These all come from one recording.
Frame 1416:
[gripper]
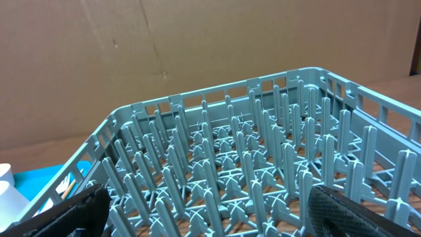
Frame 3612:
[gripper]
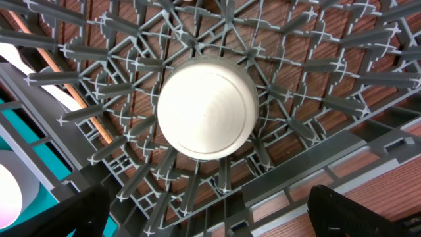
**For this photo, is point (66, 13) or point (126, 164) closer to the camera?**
Point (66, 13) is in front.

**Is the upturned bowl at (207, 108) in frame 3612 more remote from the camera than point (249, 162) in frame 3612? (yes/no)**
No

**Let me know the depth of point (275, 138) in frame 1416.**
Approximately 13.3 inches.

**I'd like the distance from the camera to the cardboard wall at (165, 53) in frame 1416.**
Maybe 22.3 inches.

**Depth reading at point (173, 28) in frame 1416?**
21.3 inches from the camera.

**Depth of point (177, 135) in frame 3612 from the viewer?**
The camera is 8.4 inches from point (177, 135) in frame 3612.

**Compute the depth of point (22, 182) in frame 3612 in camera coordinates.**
It's 12.1 inches away.

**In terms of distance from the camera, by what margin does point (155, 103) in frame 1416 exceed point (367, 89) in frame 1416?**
It's 7.0 inches deeper.

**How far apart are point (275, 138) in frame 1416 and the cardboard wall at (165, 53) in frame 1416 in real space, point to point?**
Best guess: 14.9 inches.

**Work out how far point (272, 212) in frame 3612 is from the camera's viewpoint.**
9.5 inches, roughly.

